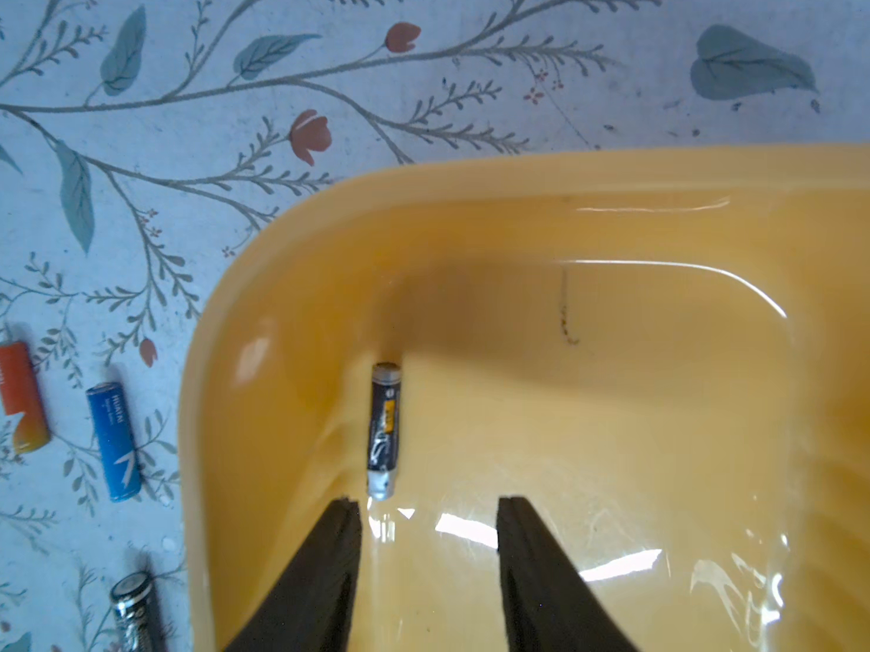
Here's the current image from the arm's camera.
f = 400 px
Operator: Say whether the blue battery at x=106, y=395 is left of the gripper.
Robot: yep
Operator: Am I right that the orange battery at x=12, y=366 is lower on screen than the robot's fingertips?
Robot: nope
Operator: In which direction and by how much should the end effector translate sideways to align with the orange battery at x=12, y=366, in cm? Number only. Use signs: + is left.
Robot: 17.7
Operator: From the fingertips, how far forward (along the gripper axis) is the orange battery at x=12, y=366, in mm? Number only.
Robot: 71
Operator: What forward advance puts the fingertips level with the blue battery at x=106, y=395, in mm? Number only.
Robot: 58
